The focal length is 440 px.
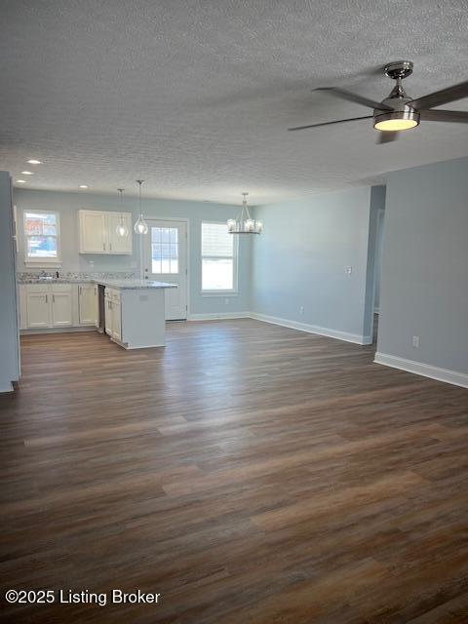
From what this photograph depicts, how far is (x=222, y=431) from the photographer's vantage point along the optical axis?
3527 millimetres

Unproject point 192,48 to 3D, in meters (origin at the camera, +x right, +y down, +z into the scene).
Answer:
(-0.22, -1.40, 2.35)

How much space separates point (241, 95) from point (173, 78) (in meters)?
0.51

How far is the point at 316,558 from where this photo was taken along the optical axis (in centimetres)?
206

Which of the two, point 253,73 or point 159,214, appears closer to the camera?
point 253,73

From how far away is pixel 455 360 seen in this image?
16.1 feet

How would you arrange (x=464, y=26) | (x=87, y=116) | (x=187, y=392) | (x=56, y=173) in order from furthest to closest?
(x=56, y=173), (x=187, y=392), (x=87, y=116), (x=464, y=26)

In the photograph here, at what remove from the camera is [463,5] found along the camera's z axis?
75.1 inches

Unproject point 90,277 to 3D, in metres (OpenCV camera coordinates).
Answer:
(-2.69, -0.65, 8.27)

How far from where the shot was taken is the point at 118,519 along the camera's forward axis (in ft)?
7.68

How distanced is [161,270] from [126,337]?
9.15 ft

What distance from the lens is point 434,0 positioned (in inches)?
74.1

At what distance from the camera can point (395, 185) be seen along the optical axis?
5.61 meters

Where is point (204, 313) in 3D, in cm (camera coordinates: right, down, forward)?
(-65, 3, 963)

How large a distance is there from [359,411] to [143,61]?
10.6 ft

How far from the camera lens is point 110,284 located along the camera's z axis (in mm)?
6902

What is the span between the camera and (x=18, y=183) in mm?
7031

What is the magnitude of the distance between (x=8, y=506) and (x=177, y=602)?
122 cm

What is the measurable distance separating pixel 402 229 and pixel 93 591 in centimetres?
507

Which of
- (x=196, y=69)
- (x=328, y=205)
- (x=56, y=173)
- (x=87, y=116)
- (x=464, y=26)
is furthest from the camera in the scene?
(x=328, y=205)

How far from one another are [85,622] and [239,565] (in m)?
0.67

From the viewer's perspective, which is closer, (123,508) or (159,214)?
(123,508)

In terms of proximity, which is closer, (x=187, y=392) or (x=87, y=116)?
(x=87, y=116)
